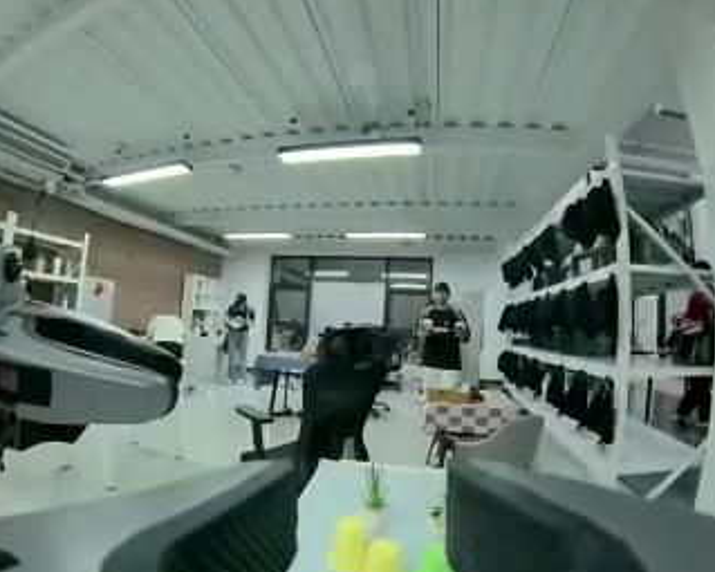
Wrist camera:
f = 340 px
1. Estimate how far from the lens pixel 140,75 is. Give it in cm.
210.3 cm.
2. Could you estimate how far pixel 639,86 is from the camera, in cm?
154.3 cm.
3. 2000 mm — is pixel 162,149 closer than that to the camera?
No.
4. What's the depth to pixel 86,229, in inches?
153.1 in.
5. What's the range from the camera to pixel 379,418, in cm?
410.9 cm.
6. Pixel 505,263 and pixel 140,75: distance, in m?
3.432 m.
